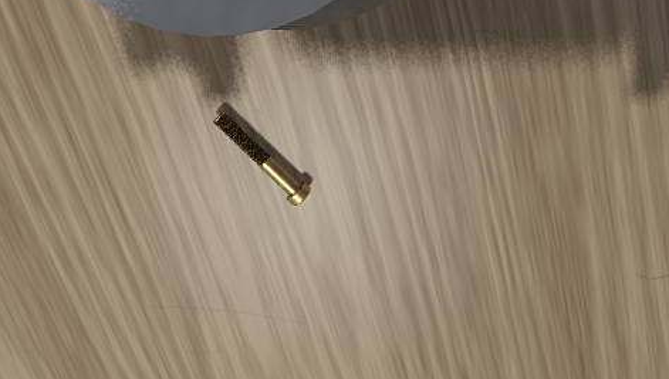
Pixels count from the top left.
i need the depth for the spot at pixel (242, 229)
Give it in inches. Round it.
8 inches
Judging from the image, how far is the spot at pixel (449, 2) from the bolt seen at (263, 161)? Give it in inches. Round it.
2 inches
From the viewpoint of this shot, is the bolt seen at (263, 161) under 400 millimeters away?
Yes
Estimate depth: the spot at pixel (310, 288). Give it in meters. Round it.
0.21 meters
